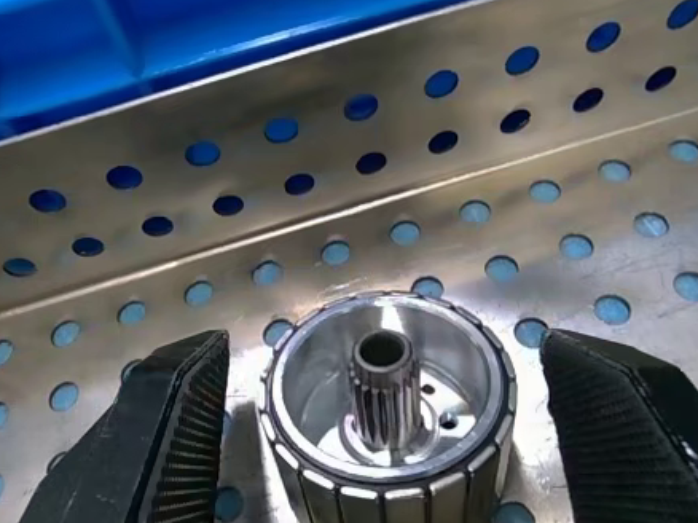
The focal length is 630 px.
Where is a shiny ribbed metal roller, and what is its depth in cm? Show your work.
Position in the image: (389, 399)
Opposite edges: (261, 415), (509, 444)
Span in the image = √((509 - 261)² + (444 - 415)²) = 250 px
Physical span ≈ 3.5 cm
Distance from the camera = focal length × physical span / span in the image = 630 × 3.5 / 250 = 8.8 cm
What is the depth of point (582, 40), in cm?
11.4
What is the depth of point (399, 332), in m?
0.10
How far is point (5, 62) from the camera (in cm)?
10.3
